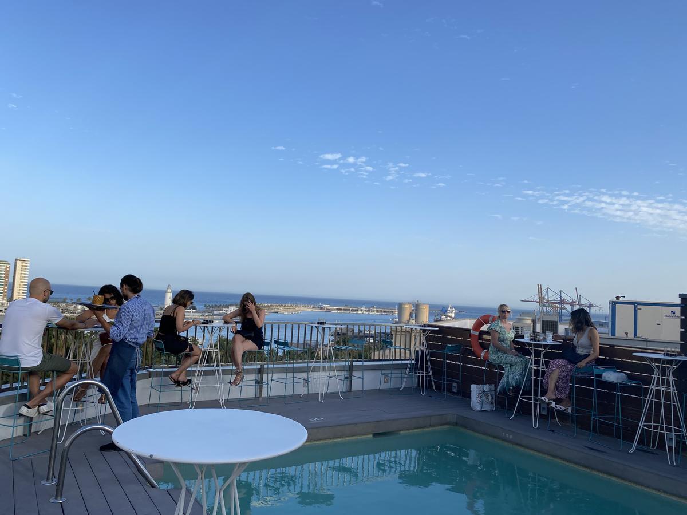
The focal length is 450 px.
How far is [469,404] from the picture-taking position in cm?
702

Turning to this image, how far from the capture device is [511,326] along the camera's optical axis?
6.95m

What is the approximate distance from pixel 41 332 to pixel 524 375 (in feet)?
19.0

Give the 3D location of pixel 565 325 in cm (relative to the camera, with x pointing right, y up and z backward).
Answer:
(726, -223, -1484)

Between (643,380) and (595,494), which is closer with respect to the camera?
(595,494)

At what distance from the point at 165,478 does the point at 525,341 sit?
4.32m

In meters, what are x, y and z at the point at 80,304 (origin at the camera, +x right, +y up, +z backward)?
(-2.26, -0.40, -3.91)

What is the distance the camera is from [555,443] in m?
5.17

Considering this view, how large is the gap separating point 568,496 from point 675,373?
1964mm

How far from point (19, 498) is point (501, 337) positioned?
5565 mm

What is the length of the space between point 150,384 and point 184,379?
1.91 ft

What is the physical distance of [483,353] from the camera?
676cm

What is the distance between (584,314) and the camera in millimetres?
5629

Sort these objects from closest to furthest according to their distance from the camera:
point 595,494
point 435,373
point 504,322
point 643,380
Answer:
point 595,494 < point 643,380 < point 504,322 < point 435,373

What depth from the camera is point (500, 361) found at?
6.42 m

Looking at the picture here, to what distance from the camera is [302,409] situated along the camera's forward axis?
624 centimetres

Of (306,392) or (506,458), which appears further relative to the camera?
(306,392)

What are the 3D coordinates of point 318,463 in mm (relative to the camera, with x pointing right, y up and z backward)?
(-265, -2199, -4844)

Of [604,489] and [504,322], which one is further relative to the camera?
[504,322]

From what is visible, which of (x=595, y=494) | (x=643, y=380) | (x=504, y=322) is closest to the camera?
(x=595, y=494)

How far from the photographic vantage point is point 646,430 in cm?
519

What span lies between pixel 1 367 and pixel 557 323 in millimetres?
6516

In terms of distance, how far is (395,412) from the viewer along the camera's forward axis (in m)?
6.32
